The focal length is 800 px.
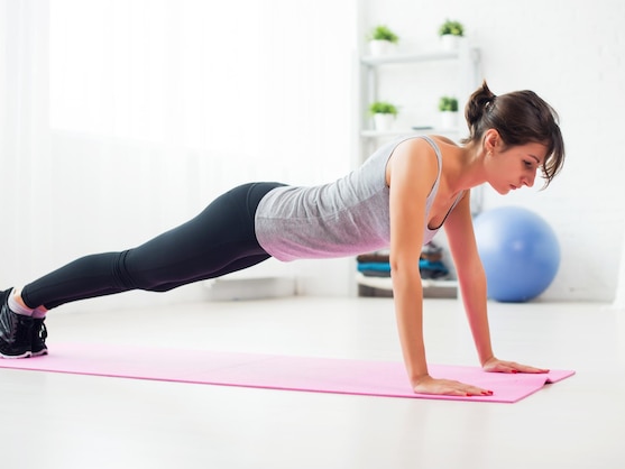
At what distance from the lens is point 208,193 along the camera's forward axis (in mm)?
4569

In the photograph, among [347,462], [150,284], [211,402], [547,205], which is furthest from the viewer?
[547,205]

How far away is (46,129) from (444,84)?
2.97 m

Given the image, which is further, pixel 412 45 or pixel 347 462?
pixel 412 45

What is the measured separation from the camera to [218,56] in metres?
4.66

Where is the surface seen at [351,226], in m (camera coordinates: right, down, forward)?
(0.09, -0.02, 1.89)

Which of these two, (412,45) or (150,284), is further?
(412,45)

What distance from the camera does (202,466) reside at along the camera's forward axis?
1125 mm

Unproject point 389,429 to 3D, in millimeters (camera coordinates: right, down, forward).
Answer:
(132, 332, 1359)

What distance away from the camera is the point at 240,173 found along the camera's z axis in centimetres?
484

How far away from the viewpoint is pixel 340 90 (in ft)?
18.8

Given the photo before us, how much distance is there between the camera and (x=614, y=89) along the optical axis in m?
5.09

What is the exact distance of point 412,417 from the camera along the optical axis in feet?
4.74

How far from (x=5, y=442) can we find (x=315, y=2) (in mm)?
4792

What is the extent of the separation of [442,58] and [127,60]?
7.66 feet

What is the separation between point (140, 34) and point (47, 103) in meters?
0.81

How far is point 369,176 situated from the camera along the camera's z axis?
6.02 feet

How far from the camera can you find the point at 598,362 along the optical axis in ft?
7.43

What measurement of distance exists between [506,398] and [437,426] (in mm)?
300

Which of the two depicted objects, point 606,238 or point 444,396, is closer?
point 444,396

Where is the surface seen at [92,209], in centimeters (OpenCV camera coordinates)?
(-107, -12, 386)

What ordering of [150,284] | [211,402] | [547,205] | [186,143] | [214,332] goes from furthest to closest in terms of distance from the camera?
[547,205] → [186,143] → [214,332] → [150,284] → [211,402]

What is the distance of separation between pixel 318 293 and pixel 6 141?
9.42 feet
